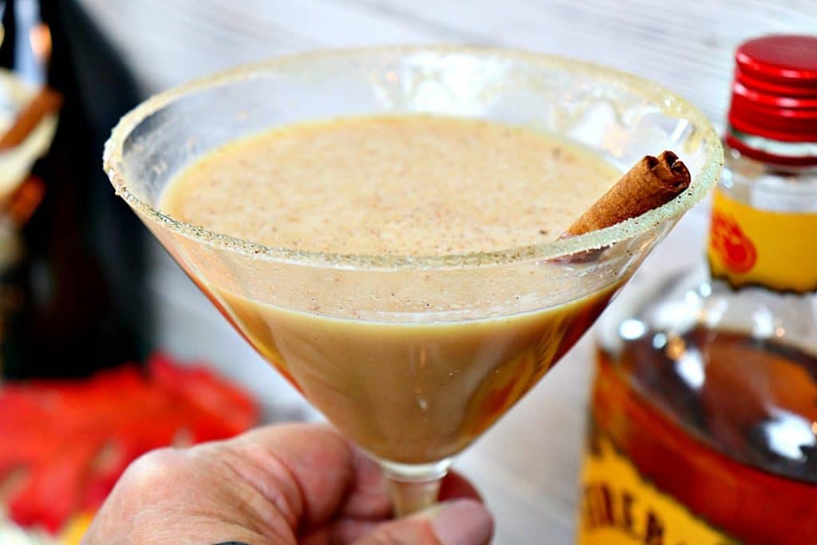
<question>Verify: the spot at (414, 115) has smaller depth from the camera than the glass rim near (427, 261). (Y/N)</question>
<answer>N</answer>
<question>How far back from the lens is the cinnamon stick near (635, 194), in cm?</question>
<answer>24.9 centimetres</answer>
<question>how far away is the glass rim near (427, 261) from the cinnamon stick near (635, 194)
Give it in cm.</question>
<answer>4.0 centimetres</answer>
